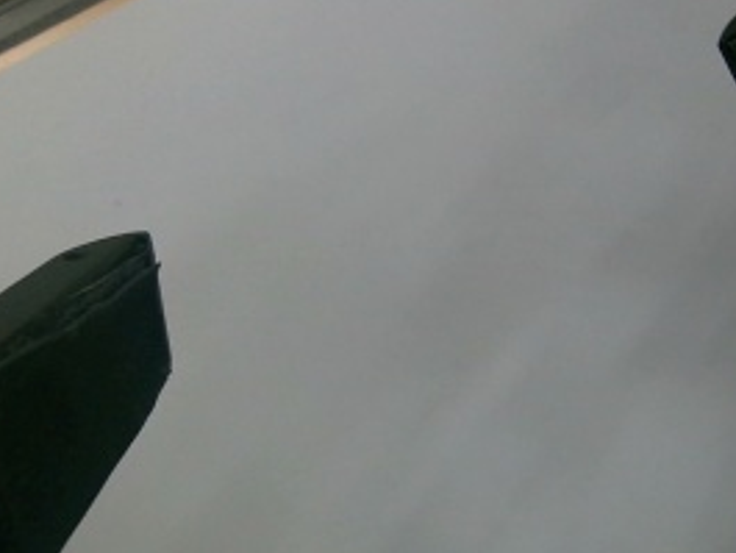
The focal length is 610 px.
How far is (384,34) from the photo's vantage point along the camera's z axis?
13.36 inches

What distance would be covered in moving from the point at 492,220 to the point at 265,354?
4.51 inches

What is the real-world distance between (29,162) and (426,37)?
0.215 metres

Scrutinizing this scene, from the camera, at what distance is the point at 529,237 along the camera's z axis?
0.263m

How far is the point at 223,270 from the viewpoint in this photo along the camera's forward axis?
26.7 centimetres

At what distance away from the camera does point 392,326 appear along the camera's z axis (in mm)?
246

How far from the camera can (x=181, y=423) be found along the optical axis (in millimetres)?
232

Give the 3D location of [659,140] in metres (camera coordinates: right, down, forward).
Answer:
(0.145, -0.068, 0.286)

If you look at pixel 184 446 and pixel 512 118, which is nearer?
pixel 184 446

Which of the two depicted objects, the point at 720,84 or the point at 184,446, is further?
the point at 720,84

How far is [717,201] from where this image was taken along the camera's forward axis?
0.265 meters

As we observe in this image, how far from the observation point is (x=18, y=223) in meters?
0.290

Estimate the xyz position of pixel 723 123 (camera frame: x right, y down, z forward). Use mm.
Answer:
(181, -78, 289)

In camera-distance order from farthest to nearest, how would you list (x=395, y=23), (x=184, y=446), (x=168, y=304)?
(x=395, y=23) → (x=168, y=304) → (x=184, y=446)

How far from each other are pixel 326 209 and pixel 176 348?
0.088 m

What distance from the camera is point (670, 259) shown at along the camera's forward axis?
25.1cm

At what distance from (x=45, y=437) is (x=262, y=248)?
206 mm

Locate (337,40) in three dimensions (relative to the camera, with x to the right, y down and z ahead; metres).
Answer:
(-0.016, -0.133, 0.340)

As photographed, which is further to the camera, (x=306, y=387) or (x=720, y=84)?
(x=720, y=84)

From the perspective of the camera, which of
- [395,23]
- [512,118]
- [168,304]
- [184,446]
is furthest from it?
[395,23]

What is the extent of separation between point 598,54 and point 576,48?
1.3 centimetres

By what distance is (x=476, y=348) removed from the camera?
23.8cm

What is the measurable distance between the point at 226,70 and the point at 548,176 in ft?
0.599
